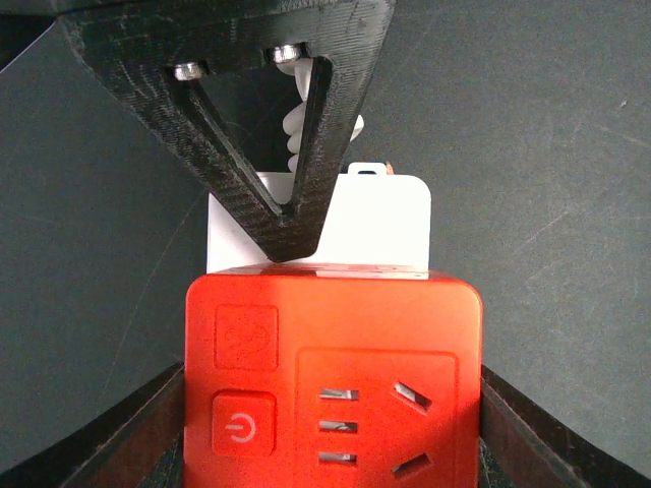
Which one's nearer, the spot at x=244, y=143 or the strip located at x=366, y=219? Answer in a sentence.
Depth-wise, of the spot at x=244, y=143 and the strip located at x=366, y=219, the nearer is the strip located at x=366, y=219.

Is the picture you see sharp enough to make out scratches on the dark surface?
Yes, the image is clear enough to show faint scratches on the surface.

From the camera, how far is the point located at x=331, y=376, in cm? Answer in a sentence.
The estimated depth of the point located at x=331, y=376 from the camera is 7.7 cm.

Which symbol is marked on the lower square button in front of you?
Power

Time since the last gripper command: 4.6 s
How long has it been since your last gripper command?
It has been 4.6 seconds since the last gripper command.

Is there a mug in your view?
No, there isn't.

